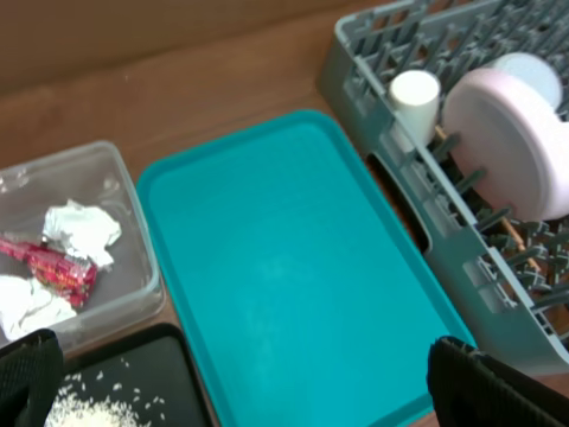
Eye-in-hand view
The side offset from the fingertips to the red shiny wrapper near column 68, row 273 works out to 8 in to the left.
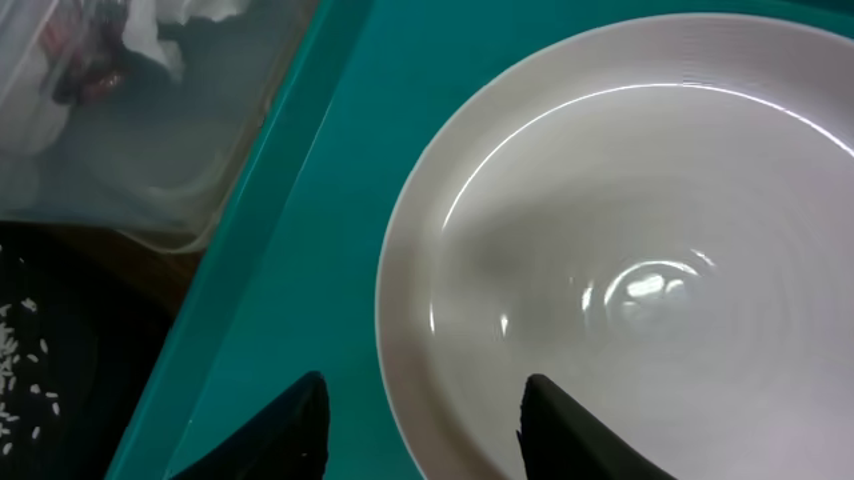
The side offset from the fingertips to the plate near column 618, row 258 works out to 3 in to the right.
